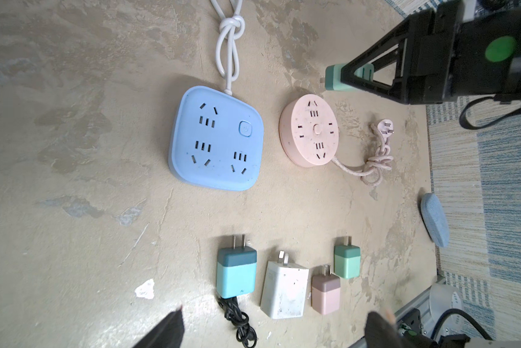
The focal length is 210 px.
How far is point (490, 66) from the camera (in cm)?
15.5
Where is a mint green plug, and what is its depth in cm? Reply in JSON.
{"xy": [365, 73], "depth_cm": 23.2}
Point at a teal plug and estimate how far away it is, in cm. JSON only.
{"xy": [236, 259], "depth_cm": 23.0}
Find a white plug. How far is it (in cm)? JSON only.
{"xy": [287, 276], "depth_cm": 26.2}
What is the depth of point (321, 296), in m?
0.31
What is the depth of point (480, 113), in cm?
58.0
